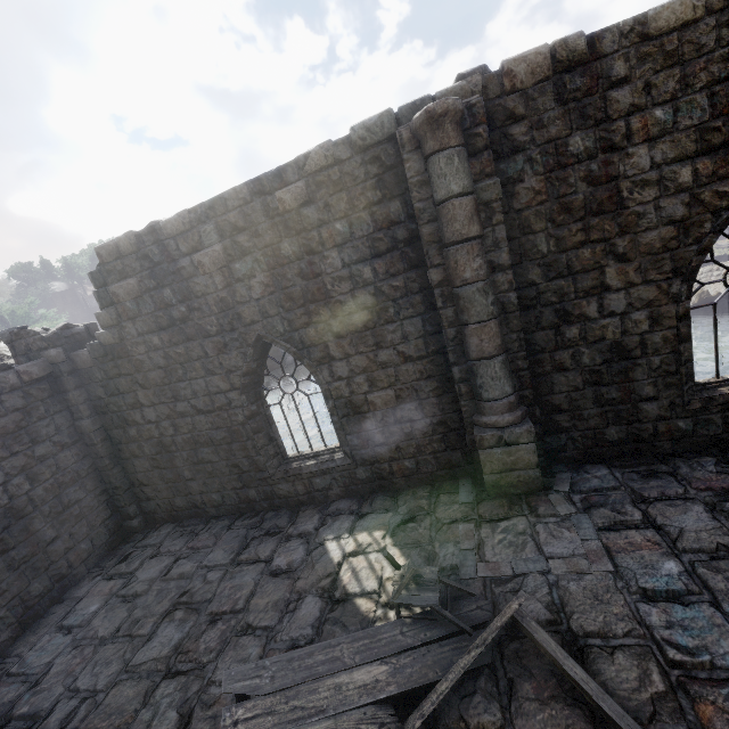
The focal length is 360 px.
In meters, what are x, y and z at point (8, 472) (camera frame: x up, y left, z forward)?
(-2.22, 7.33, 7.51)

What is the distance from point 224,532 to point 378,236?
24.5 feet

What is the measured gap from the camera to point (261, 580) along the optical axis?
22.5 feet

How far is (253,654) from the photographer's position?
17.8 feet

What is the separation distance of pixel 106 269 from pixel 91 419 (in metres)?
3.78

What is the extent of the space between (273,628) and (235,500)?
387cm

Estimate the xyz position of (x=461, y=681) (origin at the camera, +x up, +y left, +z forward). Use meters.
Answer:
(-3.68, -1.13, 4.23)

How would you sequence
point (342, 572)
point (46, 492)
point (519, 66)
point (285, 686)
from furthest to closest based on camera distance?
point (46, 492), point (342, 572), point (519, 66), point (285, 686)

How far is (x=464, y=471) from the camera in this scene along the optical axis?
25.2ft

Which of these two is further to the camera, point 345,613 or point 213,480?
point 213,480

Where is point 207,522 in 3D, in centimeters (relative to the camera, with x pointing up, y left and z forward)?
(-397, 394, 916)

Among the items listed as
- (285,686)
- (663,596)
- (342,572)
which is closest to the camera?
(285,686)

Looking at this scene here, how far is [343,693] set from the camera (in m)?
4.01

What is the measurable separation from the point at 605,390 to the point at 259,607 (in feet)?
23.6

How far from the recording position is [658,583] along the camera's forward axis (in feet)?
15.0

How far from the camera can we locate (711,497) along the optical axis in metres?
5.55

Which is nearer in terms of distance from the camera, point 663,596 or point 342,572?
point 663,596

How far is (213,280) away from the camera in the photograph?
288 inches

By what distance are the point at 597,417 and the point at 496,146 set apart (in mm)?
5054

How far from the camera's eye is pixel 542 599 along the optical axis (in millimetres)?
4812

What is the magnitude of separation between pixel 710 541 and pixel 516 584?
262 cm

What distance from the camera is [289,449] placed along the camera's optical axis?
2388cm
